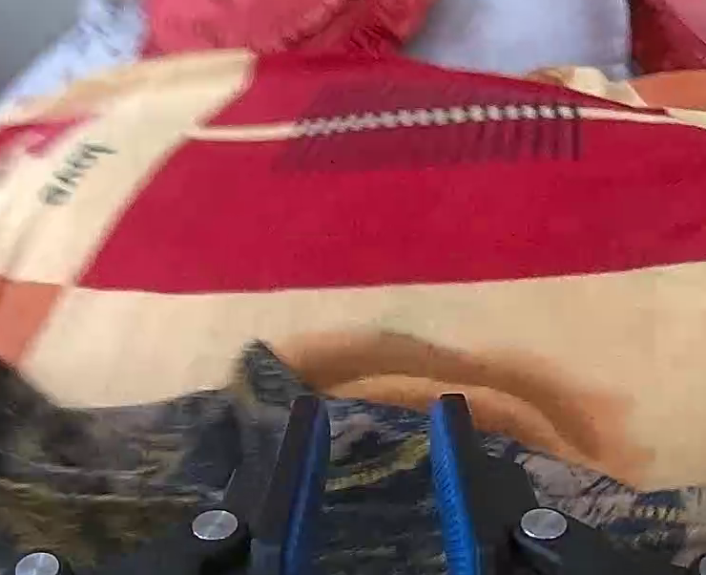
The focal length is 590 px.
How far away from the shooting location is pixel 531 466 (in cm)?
15.6

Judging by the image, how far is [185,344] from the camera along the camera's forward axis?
22.4 cm

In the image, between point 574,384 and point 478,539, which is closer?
point 478,539

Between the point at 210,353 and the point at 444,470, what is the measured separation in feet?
0.449

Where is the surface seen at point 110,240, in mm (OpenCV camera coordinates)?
(-125, -23, 284)

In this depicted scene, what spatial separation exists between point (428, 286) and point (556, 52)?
1.456ft

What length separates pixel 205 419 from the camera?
0.198 meters

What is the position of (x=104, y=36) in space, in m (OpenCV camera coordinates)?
(-0.406, -0.398, 0.826)

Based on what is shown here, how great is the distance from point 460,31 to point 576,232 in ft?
1.278

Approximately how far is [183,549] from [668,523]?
13.4 centimetres

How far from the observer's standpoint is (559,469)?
155mm

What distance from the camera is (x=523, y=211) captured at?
240 millimetres

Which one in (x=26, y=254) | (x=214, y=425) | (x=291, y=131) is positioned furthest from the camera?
(x=291, y=131)

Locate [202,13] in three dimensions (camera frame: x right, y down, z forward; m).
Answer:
(-0.168, -0.297, 0.580)

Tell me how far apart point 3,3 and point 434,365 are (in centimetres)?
152.6

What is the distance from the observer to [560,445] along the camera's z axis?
6.41 inches

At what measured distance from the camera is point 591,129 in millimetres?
276

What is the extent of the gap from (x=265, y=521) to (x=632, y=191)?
0.221 meters

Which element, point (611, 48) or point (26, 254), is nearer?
point (26, 254)

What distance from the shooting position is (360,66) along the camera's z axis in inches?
15.32

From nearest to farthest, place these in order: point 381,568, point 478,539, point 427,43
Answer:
1. point 478,539
2. point 381,568
3. point 427,43

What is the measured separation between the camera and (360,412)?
0.587ft

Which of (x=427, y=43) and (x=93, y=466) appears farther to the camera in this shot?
(x=427, y=43)
